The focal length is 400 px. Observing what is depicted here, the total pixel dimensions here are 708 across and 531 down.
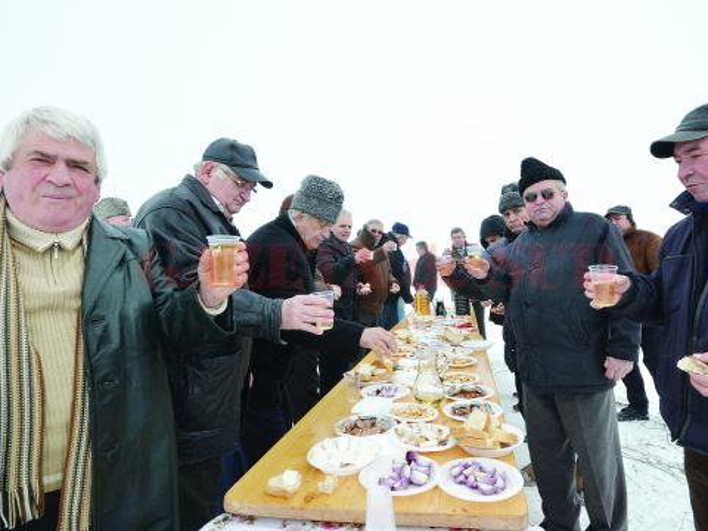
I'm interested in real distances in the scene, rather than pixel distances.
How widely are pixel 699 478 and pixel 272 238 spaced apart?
9.03ft

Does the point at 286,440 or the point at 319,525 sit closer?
the point at 319,525

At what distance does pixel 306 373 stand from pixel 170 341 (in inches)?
96.2

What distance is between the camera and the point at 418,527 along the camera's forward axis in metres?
1.41

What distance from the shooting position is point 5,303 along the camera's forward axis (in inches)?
54.9

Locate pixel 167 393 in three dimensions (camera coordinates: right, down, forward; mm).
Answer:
(-760, 524, 1701)

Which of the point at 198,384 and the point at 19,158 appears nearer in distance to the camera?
the point at 19,158

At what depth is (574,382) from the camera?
8.57 ft

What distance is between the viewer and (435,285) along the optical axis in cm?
1075

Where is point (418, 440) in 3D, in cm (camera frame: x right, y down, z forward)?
(31, 83, 189)

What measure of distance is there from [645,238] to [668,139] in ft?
11.5

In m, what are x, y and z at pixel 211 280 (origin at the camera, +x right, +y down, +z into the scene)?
(-0.55, 0.06, 1.62)

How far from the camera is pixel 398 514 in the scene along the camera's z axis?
4.52 feet

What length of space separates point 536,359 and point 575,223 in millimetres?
1031

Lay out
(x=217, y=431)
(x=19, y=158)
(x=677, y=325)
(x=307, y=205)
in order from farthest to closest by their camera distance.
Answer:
(x=307, y=205), (x=217, y=431), (x=677, y=325), (x=19, y=158)

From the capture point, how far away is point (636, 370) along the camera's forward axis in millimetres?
4608

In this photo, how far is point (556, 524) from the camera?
106 inches

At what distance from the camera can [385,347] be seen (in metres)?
2.59

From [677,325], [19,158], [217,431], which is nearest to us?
[19,158]

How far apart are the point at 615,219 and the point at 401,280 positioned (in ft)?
14.2

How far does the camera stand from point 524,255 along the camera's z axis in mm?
3049

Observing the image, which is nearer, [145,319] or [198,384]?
[145,319]

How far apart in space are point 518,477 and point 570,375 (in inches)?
53.4
